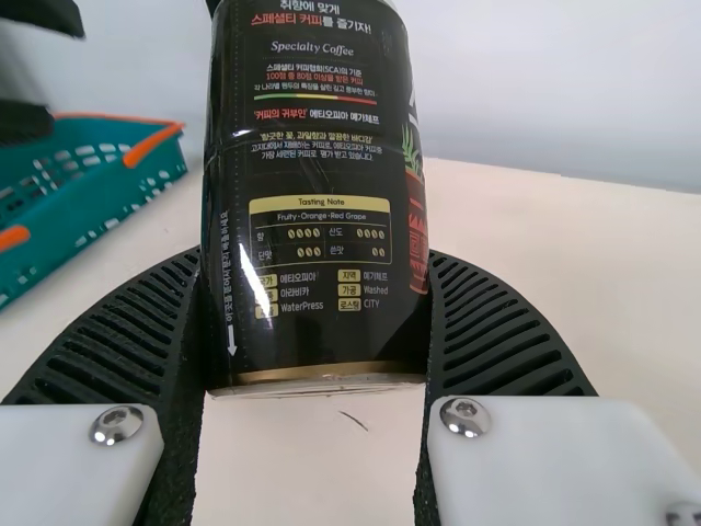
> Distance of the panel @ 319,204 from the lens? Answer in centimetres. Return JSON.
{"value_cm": 9.5}
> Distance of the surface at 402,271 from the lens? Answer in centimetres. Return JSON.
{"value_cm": 9.9}
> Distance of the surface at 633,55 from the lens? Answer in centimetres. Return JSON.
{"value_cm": 38.2}
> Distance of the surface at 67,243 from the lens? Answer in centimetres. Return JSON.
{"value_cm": 45.4}
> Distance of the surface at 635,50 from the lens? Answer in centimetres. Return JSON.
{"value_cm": 37.9}
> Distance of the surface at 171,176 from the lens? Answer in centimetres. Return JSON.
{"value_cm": 55.7}
